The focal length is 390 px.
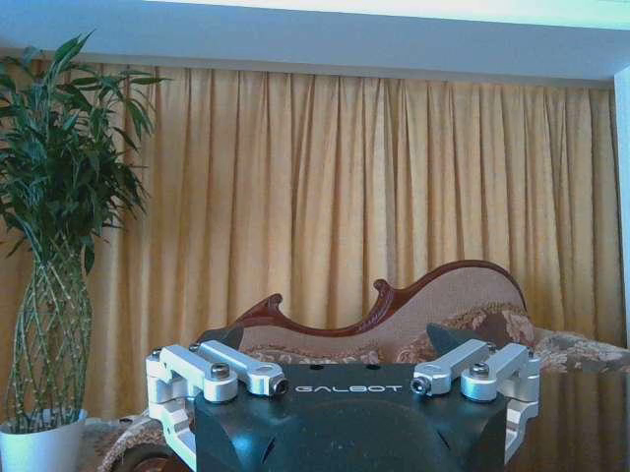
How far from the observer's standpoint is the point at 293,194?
8.532 feet

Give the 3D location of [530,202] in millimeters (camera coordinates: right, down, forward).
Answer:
(1546, -280, 2796)

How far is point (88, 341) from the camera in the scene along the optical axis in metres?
1.863

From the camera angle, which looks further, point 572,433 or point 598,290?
point 598,290

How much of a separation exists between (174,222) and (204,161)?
44.6 cm

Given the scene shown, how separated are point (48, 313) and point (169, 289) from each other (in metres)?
0.789

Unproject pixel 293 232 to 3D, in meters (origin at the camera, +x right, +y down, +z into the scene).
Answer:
(-0.151, -0.054, 2.583)

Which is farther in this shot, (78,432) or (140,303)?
(140,303)

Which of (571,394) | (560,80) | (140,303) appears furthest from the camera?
(560,80)

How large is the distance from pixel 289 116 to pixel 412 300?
57.56 inches

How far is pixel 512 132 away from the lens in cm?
280.3

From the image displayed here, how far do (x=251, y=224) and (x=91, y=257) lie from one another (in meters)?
0.957

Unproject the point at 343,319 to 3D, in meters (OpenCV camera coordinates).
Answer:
(0.176, 0.521, 2.579)

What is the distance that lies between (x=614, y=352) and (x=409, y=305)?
2.906 ft

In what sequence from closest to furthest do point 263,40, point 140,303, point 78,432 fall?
point 78,432 → point 263,40 → point 140,303

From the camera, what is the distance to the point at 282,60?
237.7 cm

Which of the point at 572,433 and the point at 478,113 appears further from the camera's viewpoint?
the point at 478,113

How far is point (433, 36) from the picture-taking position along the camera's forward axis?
2069 millimetres

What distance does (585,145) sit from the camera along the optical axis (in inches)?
111.73

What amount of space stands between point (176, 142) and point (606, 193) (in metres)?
3.072

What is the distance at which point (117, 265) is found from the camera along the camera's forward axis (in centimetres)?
245.1

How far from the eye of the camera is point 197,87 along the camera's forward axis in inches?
101.91

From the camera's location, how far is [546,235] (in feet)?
9.011
